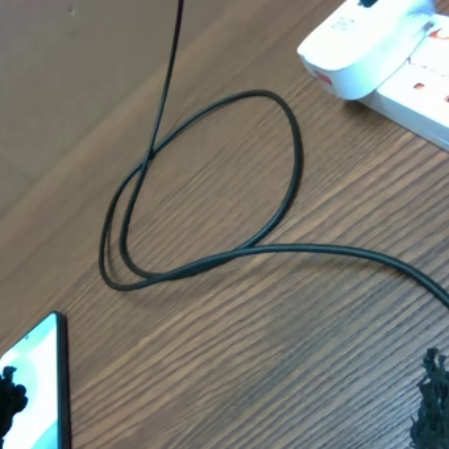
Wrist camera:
Query: Estimate how far the phone at <36, 440> sits to the left or right of the gripper tips.
Result: 12.0 centimetres to the left, approximately.
Query: depth from camera for the phone at <36, 440>
Result: The depth is 27.8 centimetres.
